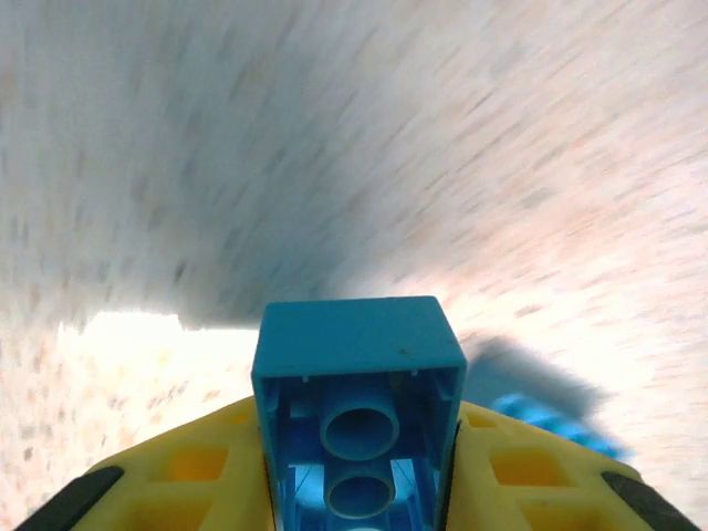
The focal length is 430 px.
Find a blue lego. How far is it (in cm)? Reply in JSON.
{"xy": [355, 392], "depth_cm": 7.2}
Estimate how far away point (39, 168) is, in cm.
9.3
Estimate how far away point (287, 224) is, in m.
0.11
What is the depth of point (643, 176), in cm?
13.4
